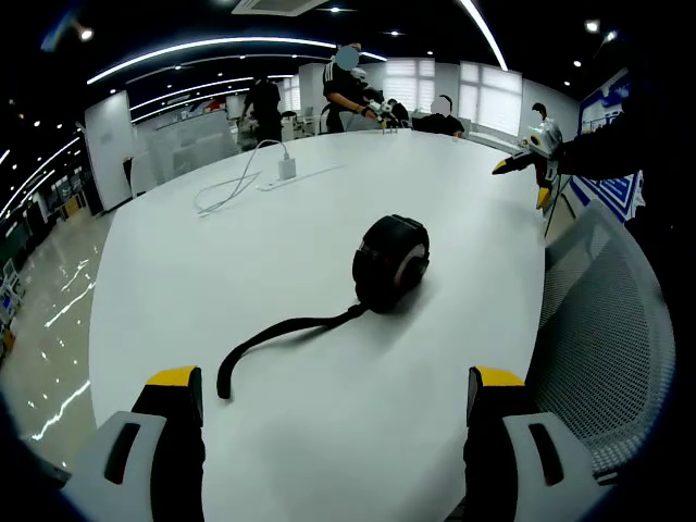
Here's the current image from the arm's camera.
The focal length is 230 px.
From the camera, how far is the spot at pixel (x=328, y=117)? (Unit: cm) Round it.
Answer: 143 cm
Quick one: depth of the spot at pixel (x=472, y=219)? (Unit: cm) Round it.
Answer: 40 cm
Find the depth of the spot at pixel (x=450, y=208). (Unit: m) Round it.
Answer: 0.44 m
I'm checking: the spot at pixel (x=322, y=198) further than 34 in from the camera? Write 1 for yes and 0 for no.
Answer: 0
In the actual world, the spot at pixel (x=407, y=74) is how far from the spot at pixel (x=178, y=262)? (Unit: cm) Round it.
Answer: 640 cm
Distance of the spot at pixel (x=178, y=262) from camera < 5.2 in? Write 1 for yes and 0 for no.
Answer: 0
